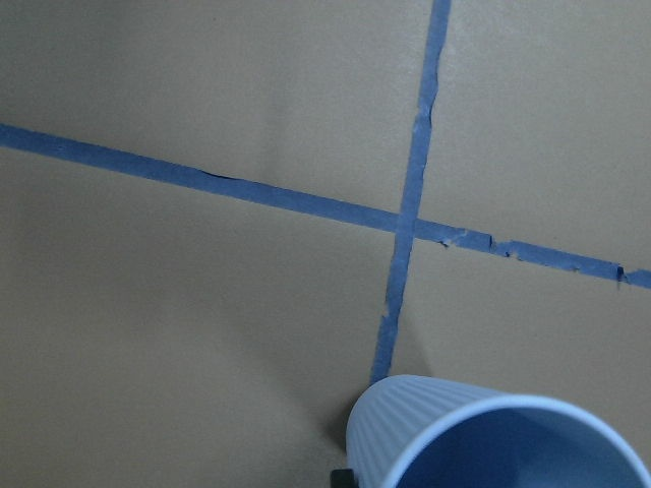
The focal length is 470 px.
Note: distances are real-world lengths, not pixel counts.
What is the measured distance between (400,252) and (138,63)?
0.153 meters

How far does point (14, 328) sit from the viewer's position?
20.4 cm

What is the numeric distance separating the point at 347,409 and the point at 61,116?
189mm

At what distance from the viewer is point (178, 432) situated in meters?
0.214

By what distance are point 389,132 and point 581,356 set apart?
6.19 inches

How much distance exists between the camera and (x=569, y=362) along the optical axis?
0.251 metres

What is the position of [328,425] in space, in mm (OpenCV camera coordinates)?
(1, 86, 226)

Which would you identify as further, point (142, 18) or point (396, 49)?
point (396, 49)

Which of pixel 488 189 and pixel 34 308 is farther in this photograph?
pixel 488 189

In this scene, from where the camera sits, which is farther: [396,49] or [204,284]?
[396,49]

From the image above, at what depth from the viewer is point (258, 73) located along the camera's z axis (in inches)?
9.00

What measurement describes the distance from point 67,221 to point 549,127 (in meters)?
0.246

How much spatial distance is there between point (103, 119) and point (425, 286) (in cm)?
17.2

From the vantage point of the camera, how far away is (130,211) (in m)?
0.215

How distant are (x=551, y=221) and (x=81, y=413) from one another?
249 millimetres

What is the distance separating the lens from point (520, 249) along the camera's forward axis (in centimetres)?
24.9

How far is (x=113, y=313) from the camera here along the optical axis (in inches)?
8.33

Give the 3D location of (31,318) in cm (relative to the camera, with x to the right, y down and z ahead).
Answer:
(-12.8, 3.1, 20.5)

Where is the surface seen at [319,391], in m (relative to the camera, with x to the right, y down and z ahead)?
(-0.003, 0.070, 0.226)

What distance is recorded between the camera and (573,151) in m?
0.258

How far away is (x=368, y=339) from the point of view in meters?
0.232
